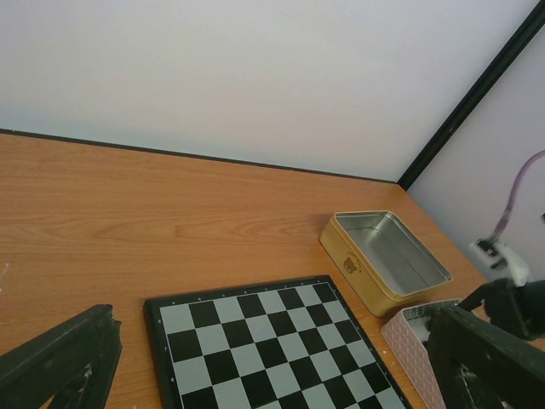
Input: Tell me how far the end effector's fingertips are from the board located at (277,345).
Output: 2.6 cm
